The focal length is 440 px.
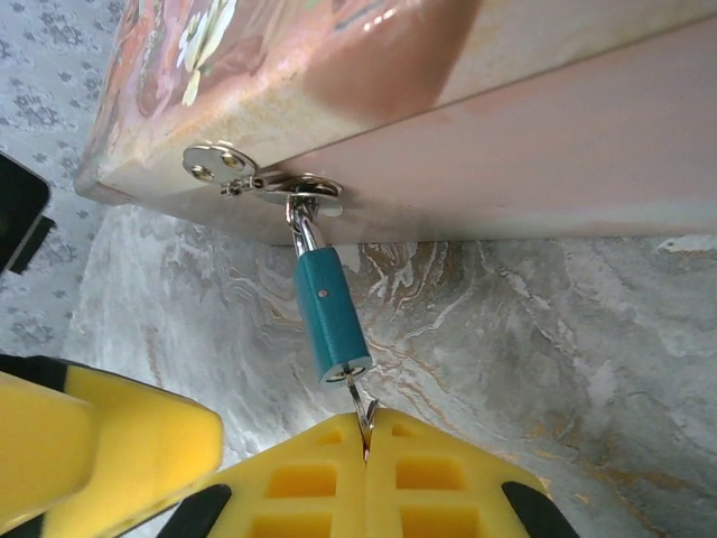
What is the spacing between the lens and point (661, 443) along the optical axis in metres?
0.087

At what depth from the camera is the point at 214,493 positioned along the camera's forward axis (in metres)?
0.062

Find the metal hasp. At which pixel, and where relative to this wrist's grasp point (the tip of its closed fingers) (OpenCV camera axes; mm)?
(257, 179), offset (-24, -55, 3)

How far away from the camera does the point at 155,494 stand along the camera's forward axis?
12.3cm

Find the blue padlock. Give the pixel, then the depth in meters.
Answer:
(333,314), 0.084 meters

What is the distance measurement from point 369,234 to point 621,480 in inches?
3.76

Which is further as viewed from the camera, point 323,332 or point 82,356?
point 82,356

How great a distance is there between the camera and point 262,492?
6.4 centimetres

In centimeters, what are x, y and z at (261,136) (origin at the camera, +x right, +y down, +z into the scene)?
(-1.7, -2.4, 7.7)

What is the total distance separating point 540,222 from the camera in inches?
4.01

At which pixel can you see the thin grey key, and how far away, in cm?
(361, 406), 8.9 cm

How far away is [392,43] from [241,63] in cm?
3.1

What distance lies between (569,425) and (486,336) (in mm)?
30

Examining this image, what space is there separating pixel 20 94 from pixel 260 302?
1.888ft

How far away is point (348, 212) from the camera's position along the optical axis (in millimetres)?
123

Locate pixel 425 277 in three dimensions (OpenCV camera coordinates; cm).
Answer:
(2.1, 0.3, 14.2)

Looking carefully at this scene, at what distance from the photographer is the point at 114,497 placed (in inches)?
4.90

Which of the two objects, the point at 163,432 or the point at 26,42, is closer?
the point at 163,432

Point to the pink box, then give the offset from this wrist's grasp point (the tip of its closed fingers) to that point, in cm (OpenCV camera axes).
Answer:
(504, 123), offset (2.0, -5.6, -3.1)

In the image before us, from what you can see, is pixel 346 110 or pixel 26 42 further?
pixel 26 42

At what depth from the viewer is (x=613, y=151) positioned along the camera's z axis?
6.4 cm
